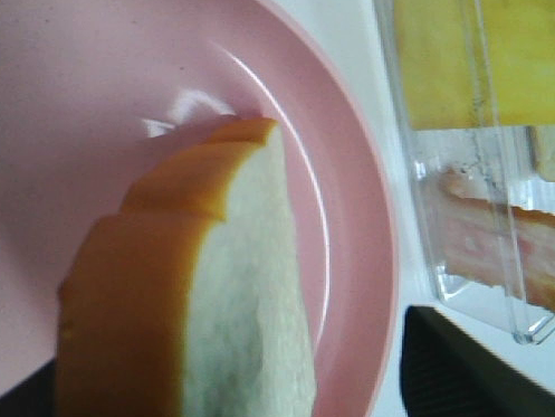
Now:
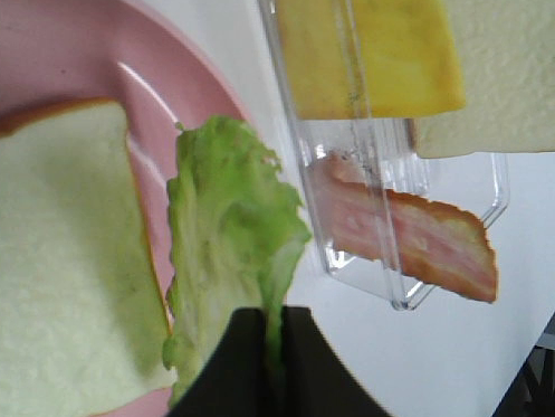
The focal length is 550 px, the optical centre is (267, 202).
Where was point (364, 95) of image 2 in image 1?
[490, 101]
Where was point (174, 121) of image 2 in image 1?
[288, 125]
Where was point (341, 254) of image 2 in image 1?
[454, 278]
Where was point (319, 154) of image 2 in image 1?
[434, 167]
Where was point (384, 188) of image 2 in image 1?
[510, 204]
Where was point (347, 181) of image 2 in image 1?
[466, 197]
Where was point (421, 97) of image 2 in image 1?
out of view
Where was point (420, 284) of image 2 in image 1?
[547, 316]
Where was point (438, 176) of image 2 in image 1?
out of view
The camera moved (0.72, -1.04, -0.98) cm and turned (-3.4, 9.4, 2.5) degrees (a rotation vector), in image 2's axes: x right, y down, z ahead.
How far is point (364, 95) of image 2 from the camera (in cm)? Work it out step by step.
Match in image 1: (490, 101)
Lens distortion: small
Corrected for the turn = (490, 101) rotated by (3.4, -9.4, -2.5) degrees = (388, 65)
Disparity in y = 65 - 95 = -30 px
Pixels from centre = 65 - 202 = -137 px
Depth = (focal length * move down - pixels from centre * move ahead) / disparity = (550 * (-1.04) - (-137) * (-0.98)) / (-30) = (-572 - 134.26) / (-30) = -706.26 / (-30) = 23.5 cm
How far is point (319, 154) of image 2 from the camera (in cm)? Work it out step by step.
Match in image 1: (434, 167)
Lens distortion: small
Corrected for the turn = (434, 167) rotated by (3.4, -9.4, -2.5) degrees = (338, 131)
Disparity in y = 131 - 154 = -23 px
Pixels from centre = 131 - 202 = -71 px
Depth = (focal length * move down - pixels from centre * move ahead) / disparity = (550 * (-1.04) - (-71) * (-0.98)) / (-23) = (-572 - 69.58) / (-23) = -641.58 / (-23) = 27.9 cm
